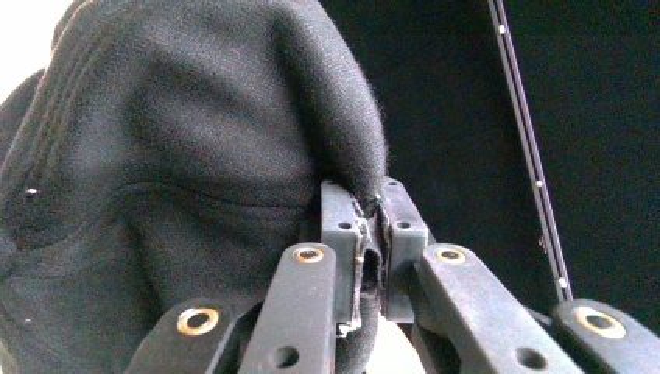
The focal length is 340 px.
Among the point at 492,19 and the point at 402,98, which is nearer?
the point at 492,19

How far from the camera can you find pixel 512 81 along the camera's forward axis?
1.176 meters

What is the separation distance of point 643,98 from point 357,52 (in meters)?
0.996

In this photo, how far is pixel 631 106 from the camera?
1.011 meters

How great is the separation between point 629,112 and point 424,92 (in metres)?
0.646

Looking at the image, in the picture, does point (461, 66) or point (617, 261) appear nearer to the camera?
point (617, 261)

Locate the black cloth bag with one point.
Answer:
(170, 156)

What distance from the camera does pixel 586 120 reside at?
42.32 inches

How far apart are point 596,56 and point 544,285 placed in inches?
30.48

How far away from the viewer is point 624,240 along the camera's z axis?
1.045m

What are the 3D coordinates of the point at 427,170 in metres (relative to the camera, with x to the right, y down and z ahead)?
(0.393, -0.067, 1.368)

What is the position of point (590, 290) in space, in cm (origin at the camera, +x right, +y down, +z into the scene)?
(85.8, 34.0, 110.3)

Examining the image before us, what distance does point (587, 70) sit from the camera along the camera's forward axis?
3.485 ft

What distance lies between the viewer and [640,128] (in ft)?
3.292

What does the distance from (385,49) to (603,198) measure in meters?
0.952

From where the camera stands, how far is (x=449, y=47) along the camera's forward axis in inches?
50.75

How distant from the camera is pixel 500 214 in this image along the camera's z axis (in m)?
1.242

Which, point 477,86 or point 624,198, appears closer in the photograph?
point 624,198
